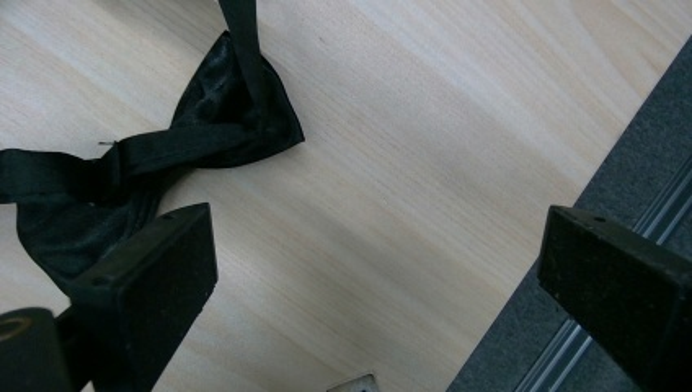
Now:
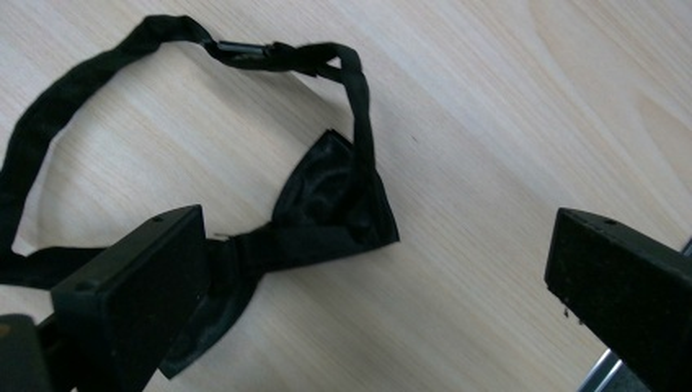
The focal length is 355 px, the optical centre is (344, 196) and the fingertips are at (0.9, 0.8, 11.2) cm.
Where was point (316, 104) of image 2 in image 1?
[212, 10]
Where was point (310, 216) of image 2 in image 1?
[201, 117]
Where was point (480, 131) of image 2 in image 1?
[393, 26]
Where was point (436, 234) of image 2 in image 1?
[354, 139]
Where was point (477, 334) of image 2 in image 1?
[406, 240]
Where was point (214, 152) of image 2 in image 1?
[106, 69]
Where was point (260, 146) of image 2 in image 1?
[155, 58]
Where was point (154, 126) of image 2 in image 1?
[35, 44]
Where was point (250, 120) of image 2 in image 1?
[141, 31]
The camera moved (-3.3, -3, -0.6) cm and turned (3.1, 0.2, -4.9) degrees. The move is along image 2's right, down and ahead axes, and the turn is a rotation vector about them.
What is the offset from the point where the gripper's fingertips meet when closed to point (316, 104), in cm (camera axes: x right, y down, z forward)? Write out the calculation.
Same point in image 1: (212, 10)
Lens distortion: small
Corrected for the turn = (212, 10) rotated by (-3.1, -0.2, 4.9) degrees = (229, 23)
Disparity in x = 229 − 316 = -87 px
Pixels from centre = 229 − 344 = -115 px
Depth = (focal length × move right − pixels from centre × move ahead) ÷ disparity = (355 × (-3.3) − (-115) × (-0.6)) ÷ (-87) = (-1171.5 − 69) ÷ (-87) = -1240.5 ÷ (-87) = 14.3 cm
Right of the camera = (x − centre x) × depth ÷ focal length = (316 − 344) × 14.3 ÷ 355 = -1.1 cm
Down from the camera = (y − centre y) × depth ÷ focal length = (104 − 196) × 14.3 ÷ 355 = -3.7 cm
From the fingertips = (right, down, depth) − fingertips = (-1.1, -3.7, 14.3) − (0.9, 0.8, 11.2) = (-2.0, -4.5, 3.1) cm
If I closed now, would that point be between the fingertips? no
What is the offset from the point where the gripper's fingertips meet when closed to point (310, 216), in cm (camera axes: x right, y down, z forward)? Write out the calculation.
Same point in image 1: (201, 117)
Lens distortion: small
Corrected for the turn = (201, 117) rotated by (-3.1, -0.2, 4.9) degrees = (208, 125)
Disparity in x = 208 − 310 = -102 px
Pixels from centre = 208 − 344 = -136 px
Depth = (focal length × move right − pixels from centre × move ahead) ÷ disparity = (355 × (-3.3) − (-136) × (-0.6)) ÷ (-102) = (-1171.5 − 81.6) ÷ (-102) = -1253.1 ÷ (-102) = 12.3 cm
Right of the camera = (x − centre x) × depth ÷ focal length = (310 − 344) × 12.3 ÷ 355 = -1.2 cm
Down from the camera = (y − centre y) × depth ÷ focal length = (216 − 196) × 12.3 ÷ 355 = 0.7 cm
From the fingertips = (right, down, depth) − fingertips = (-1.2, 0.7, 12.3) − (0.9, 0.8, 11.2) = (-2.1, -0.1, 1.1) cm
If I closed now, would that point be between the fingertips? maybe
